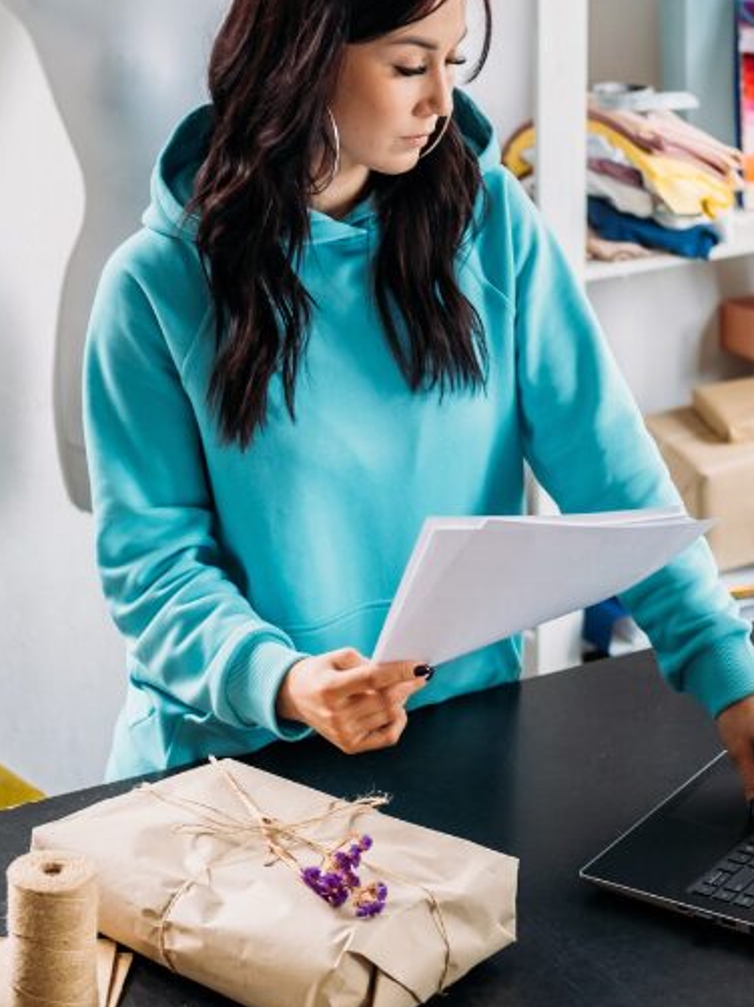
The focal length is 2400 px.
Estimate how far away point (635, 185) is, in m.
3.461
